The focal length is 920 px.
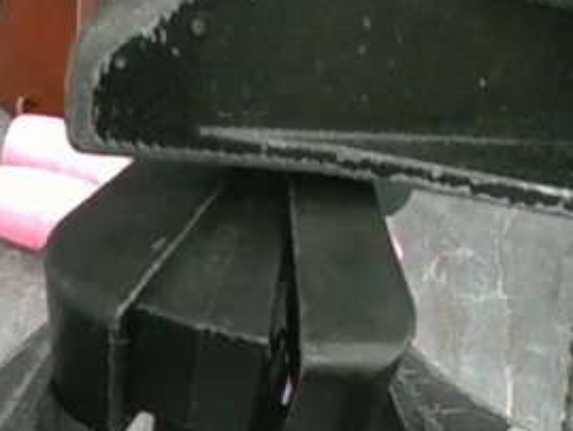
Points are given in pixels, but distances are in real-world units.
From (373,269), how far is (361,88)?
2.0cm

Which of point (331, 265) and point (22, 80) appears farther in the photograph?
point (22, 80)

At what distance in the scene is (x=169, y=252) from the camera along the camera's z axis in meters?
0.102

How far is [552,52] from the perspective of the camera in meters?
0.107

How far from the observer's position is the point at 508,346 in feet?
1.700

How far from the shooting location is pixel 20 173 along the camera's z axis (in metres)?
0.486

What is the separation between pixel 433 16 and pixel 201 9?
0.086 ft

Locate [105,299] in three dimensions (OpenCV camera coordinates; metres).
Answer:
(-0.019, 0.009, 0.096)

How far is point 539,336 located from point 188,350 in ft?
1.517

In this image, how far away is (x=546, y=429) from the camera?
483 millimetres

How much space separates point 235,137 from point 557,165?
0.041 metres

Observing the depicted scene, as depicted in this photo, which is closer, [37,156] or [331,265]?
[331,265]

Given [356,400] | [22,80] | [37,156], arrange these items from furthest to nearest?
[22,80]
[37,156]
[356,400]

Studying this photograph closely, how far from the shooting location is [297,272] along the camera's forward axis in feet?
0.334

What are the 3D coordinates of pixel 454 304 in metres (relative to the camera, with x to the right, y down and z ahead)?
(0.095, 0.051, 0.535)

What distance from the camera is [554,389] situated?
50.4cm

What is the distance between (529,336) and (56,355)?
0.455 metres

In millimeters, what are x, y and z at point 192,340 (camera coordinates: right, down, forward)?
(-10, 13, 94)

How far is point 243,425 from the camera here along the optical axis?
10.2cm

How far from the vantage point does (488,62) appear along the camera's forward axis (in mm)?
105

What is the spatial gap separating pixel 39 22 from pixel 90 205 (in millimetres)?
458

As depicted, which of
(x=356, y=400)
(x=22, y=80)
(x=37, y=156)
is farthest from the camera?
(x=22, y=80)
